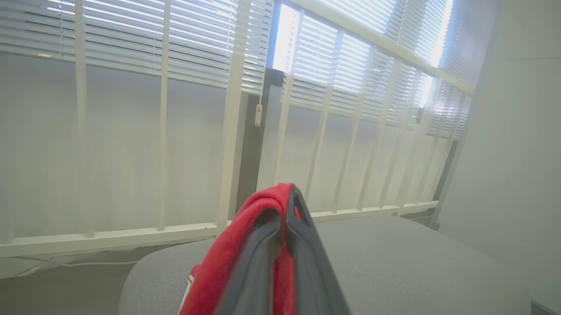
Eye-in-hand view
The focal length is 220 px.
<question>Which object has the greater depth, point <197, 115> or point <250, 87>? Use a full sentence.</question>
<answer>Of point <197, 115> and point <250, 87>, the more remote from the camera is point <197, 115>.</answer>
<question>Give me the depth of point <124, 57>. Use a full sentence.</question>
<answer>The distance between the lens and point <124, 57> is 628 millimeters.</answer>
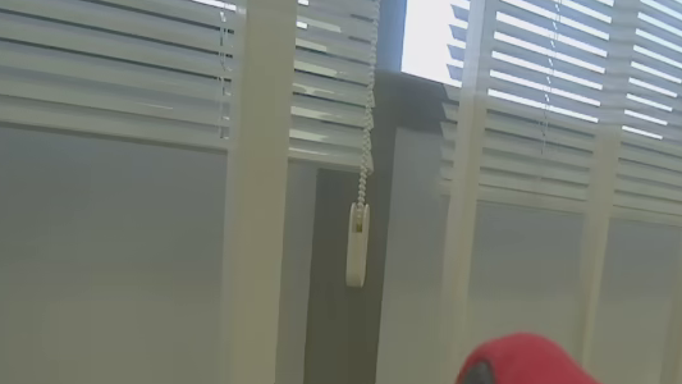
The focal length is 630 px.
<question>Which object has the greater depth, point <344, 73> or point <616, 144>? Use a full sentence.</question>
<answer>Of point <344, 73> and point <616, 144>, the more remote from the camera is point <616, 144>.</answer>
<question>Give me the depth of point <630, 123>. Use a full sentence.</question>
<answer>The distance between the lens and point <630, 123> is 677 millimeters.</answer>
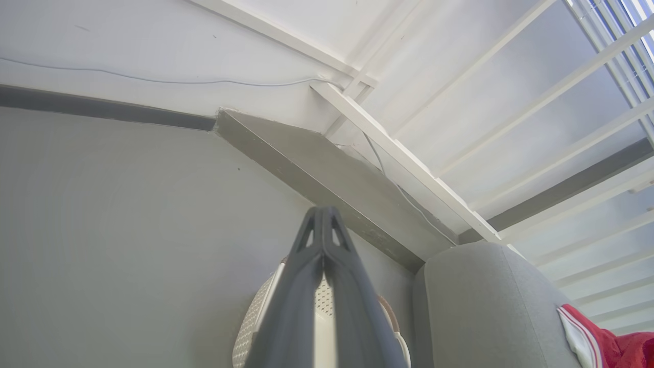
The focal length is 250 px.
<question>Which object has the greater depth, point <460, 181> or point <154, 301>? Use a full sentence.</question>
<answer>Of point <460, 181> and point <154, 301>, the more remote from the camera is point <460, 181>.</answer>
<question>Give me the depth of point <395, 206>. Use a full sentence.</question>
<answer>The distance between the lens and point <395, 206> is 1007 millimeters.</answer>
